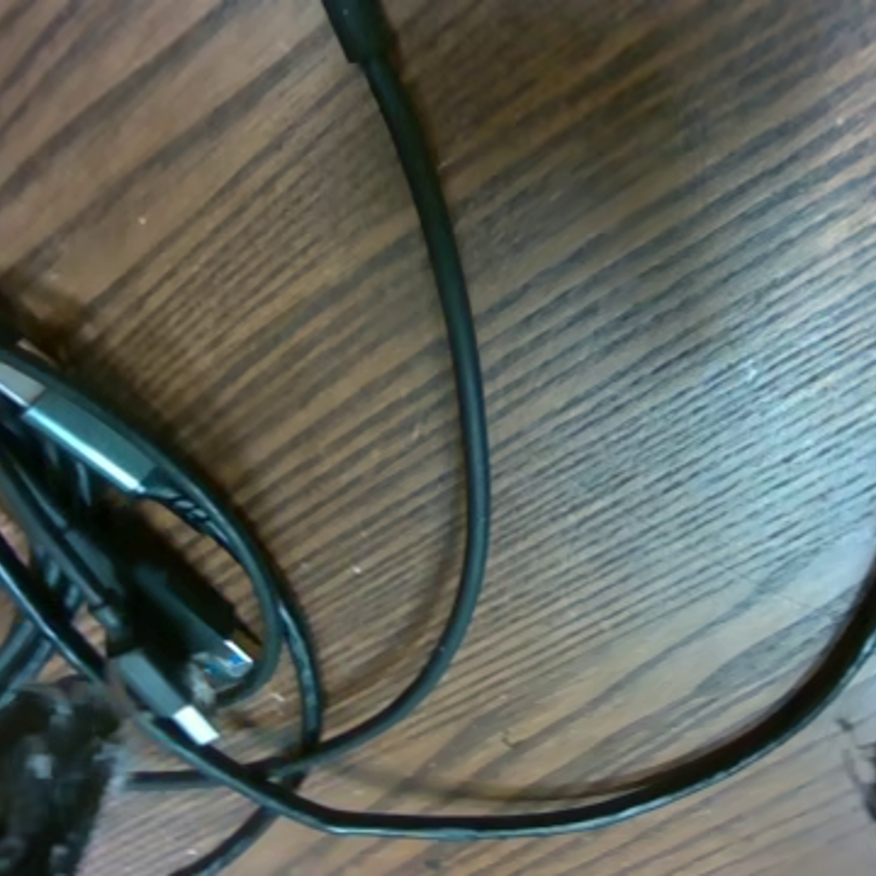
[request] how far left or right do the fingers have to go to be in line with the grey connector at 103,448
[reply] 6.7 cm to the left
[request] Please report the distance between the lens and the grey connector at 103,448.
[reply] 12.9 cm
